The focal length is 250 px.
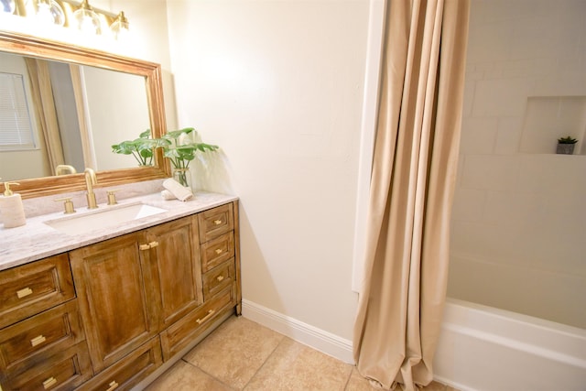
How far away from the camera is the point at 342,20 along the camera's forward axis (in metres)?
1.18

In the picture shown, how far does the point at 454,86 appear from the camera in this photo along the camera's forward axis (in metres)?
1.04

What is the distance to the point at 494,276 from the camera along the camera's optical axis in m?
1.87

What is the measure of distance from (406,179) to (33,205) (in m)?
1.86

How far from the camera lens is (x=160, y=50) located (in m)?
1.71

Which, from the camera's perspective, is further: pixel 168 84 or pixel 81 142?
pixel 168 84

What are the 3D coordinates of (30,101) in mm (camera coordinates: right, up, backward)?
(-1302, 468, -1228)

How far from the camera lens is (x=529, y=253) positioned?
5.85 ft

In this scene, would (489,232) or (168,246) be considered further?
(489,232)

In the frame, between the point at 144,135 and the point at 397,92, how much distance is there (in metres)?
1.61

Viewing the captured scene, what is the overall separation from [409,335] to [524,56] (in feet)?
6.35

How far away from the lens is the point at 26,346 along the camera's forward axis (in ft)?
2.78

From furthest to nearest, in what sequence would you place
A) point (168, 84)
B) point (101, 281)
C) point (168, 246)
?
point (168, 84) → point (168, 246) → point (101, 281)

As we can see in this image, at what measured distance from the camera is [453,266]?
198cm

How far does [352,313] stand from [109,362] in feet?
3.95

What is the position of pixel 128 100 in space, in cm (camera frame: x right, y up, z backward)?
(-107, 62, -161)

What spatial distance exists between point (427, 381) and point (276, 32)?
1998 millimetres

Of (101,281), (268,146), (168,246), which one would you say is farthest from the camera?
(268,146)

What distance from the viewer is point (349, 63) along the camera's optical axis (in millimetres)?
1199

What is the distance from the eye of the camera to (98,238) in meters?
0.99

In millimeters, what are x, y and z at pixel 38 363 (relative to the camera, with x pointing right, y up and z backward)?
(-906, -601, -882)

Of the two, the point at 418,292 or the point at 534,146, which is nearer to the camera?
the point at 418,292

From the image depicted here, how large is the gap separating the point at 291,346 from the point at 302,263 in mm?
559
